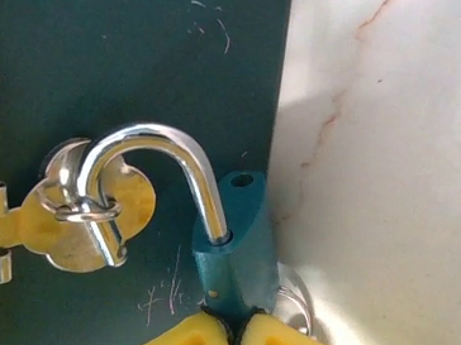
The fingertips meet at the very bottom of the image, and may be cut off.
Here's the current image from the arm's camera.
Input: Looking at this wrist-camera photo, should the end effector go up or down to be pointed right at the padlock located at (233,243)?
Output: Up in the wrist-cam view.
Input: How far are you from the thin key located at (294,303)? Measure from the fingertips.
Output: Looks like 0.019 metres.
